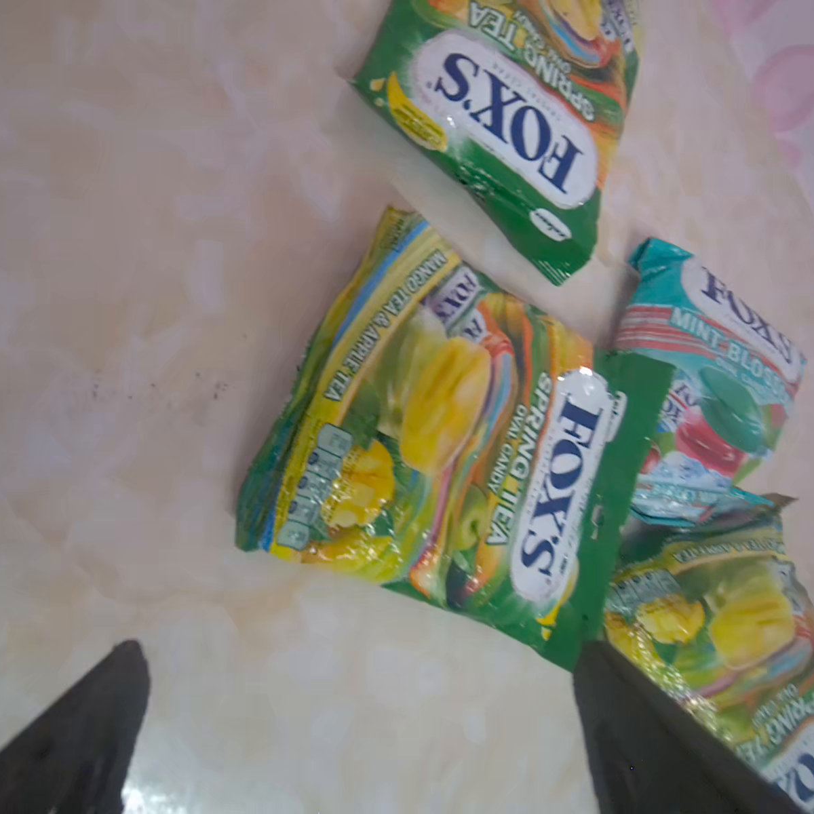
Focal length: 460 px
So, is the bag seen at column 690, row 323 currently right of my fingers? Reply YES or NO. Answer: YES
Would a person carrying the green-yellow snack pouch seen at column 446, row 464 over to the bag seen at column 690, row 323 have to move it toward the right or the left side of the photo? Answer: right
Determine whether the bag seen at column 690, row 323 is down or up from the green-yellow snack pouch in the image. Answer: up
